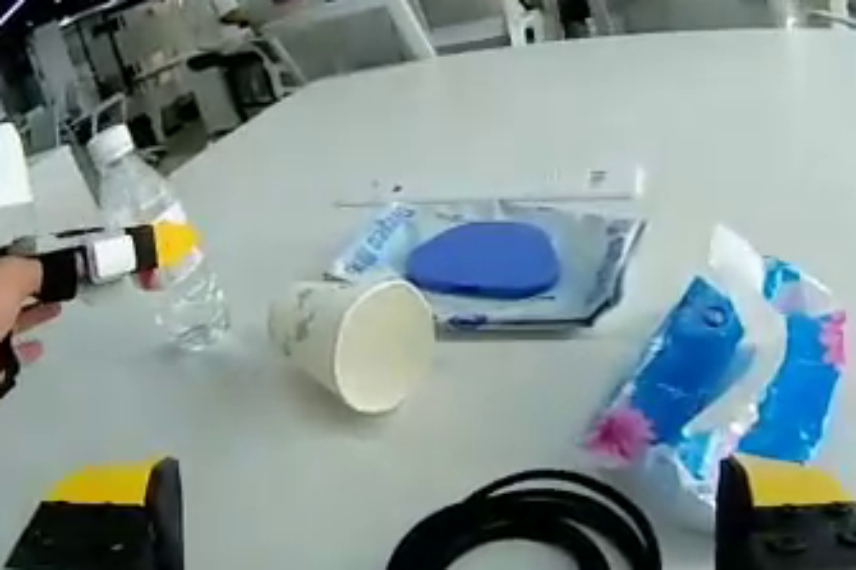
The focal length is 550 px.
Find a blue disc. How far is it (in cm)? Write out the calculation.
Location: (489, 261)
Endpoints: (407, 260), (560, 260)
Size in pixels = 560 − 407 = 153 px
True size ≈ 11.0 cm
Distance from the camera = focal length × true size / size in pixels = 550 × 11.0 / 153 = 39.5 cm
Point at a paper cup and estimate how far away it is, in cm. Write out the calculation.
Location: (356, 343)
Endpoints: (319, 381), (393, 277)
Size in pixels = √((393 − 319)² + (381 − 277)²) = 128 px
True size ≈ 6.9 cm
Distance from the camera = focal length × true size / size in pixels = 550 × 6.9 / 128 = 29.6 cm
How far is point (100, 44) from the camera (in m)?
4.780
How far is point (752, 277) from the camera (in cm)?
22.1
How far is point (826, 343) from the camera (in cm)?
21.6
